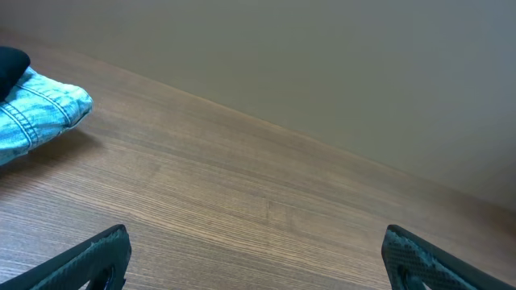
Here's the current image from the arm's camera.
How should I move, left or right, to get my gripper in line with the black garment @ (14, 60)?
It's left for the black garment @ (14, 60).
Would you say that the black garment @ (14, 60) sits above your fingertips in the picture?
Yes.
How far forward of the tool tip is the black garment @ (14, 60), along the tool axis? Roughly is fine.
Roughly 222 mm.
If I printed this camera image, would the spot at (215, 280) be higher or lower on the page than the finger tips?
The spot at (215, 280) is lower in the camera image.
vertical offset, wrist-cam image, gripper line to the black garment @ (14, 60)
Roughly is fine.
Just 31 mm up.
